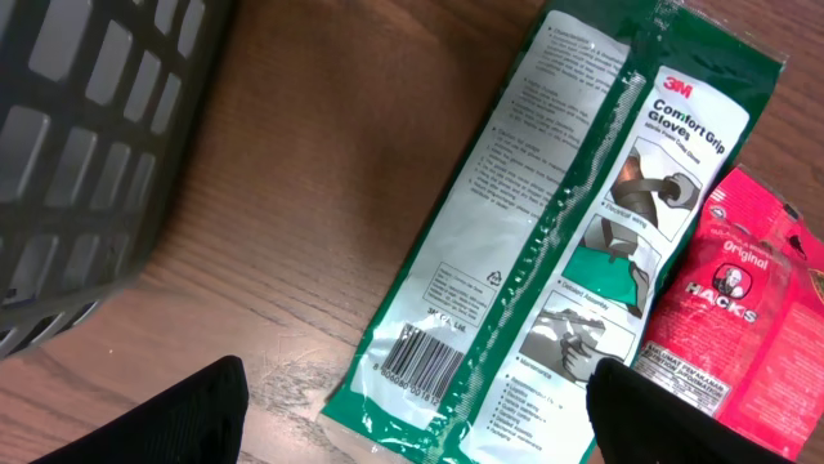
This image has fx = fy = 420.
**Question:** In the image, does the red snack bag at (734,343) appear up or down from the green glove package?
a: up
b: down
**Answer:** b

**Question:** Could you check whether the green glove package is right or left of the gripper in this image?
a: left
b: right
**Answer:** b

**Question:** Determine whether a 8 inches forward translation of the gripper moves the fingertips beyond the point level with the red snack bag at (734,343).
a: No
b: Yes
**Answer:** b

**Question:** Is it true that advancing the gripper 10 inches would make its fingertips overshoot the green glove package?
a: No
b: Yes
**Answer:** b

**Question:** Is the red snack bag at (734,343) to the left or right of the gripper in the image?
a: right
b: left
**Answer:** a

